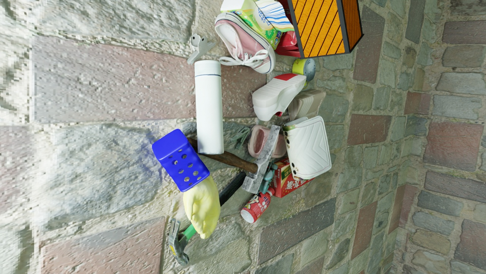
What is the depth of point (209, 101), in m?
0.833
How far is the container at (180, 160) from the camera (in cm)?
82.8
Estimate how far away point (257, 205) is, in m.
1.121
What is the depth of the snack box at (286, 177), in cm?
127.9
